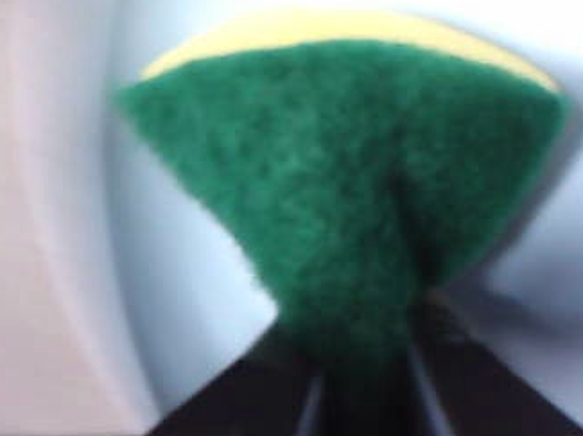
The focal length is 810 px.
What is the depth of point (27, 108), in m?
0.161
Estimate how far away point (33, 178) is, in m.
0.164
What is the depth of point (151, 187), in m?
0.164
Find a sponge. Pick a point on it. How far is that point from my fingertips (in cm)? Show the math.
Where the fingertips would meet: at (363, 286), depth ≈ 13.4 cm
Sponge: at (368, 149), depth ≈ 10.5 cm
Ahead = object depth - fingertip depth = 10.5 - 13.4 = -2.9 cm
Right of the fingertips ≈ 0.1 cm
Down from the fingertips ≈ -2.3 cm
Distance = sqrt(ahead^2 + right^2 + down^2) = sqrt((-2.9)^2 + 0.1^2 + (-2.3)^2) = 3.7 cm
